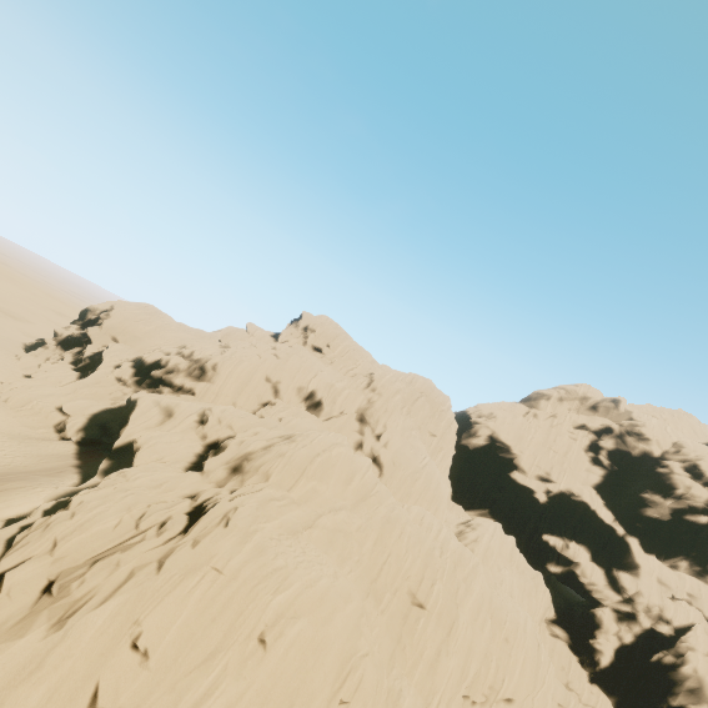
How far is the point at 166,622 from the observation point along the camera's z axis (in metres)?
13.1

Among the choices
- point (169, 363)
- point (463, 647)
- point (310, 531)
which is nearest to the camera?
point (310, 531)

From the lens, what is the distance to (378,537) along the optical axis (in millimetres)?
26128

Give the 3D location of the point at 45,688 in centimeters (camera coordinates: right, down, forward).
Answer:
(-918, 998, 1138)

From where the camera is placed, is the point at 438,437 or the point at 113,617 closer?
the point at 113,617

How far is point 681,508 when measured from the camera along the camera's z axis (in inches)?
1821

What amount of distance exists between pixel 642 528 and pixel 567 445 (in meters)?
13.6

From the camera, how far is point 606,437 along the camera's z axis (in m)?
57.9

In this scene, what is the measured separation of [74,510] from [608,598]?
51.4 metres

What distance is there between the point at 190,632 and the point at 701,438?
79755mm

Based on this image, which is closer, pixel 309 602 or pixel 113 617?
pixel 113 617

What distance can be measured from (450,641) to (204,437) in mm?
21992

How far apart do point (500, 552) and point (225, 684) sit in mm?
39436

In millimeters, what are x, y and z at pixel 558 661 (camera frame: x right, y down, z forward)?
(21002, 31706, 40256)

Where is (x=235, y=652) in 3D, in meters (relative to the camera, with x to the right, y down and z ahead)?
(-4.10, 10.34, 13.35)

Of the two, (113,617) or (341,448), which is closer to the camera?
(113,617)

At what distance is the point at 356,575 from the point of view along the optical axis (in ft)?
71.2

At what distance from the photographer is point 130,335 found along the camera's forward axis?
56.9 meters

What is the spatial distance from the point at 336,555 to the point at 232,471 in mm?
7719

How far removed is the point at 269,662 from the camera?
1342cm

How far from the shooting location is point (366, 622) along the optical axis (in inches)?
769

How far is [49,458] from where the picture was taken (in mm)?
29719

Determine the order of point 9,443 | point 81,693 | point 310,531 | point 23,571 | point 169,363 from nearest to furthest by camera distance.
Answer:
point 81,693 < point 23,571 < point 310,531 < point 9,443 < point 169,363
